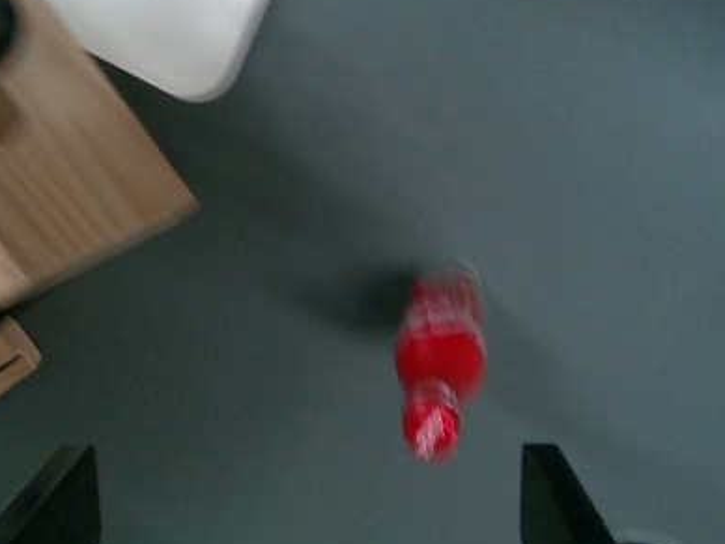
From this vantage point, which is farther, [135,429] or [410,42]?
[135,429]

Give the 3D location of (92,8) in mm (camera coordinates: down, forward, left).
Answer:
(-191, 501, 195)

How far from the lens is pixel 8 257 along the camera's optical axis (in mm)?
223

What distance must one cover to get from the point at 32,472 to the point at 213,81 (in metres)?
0.395

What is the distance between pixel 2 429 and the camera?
641mm

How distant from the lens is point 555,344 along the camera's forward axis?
0.535 meters

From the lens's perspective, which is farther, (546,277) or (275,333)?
(275,333)

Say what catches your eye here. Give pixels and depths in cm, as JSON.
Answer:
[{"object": "bottle", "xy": [438, 365], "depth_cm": 39.1}]

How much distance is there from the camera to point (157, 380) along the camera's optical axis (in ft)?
1.965

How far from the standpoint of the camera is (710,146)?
473mm

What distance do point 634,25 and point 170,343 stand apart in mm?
416

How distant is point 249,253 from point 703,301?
0.328m

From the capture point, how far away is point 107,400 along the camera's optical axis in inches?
24.16

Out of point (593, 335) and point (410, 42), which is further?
point (593, 335)

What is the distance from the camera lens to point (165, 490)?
0.634m

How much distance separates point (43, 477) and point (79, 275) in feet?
1.581

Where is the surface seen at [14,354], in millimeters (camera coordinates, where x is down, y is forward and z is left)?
(67, 584, 283)

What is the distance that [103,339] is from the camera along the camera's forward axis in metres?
0.595
